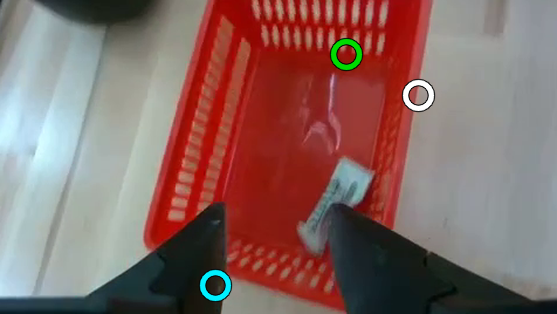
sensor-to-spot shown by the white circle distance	22.6 cm
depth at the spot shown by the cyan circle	8.4 cm
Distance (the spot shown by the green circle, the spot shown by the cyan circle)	18.2 cm
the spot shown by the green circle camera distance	23.2 cm
